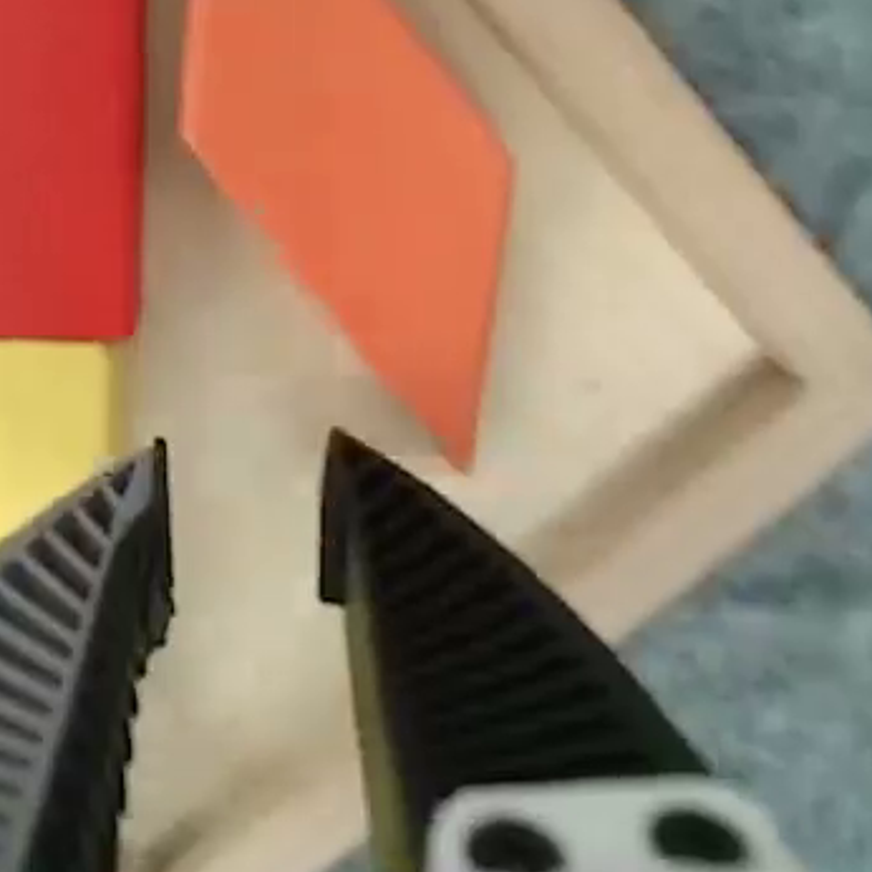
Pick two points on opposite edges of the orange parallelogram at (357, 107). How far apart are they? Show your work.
True size ≈ 2.7 cm
Edges: (235, 202), (431, 51)
Size in the image = √((431 − 235)² + (202 − 51)²) = 247 px
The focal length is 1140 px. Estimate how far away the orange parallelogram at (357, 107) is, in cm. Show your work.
Depth = focal length × true size ÷ size in the image = 1140 × 2.7 ÷ 247 = 12.5 cm
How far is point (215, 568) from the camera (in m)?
0.14
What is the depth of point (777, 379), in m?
0.13
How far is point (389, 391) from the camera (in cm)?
13.4
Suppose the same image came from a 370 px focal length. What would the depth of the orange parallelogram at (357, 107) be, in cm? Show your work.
Depth = focal length × true size ÷ size in the image = 370 × 2.7 ÷ 247 = 4.0 cm
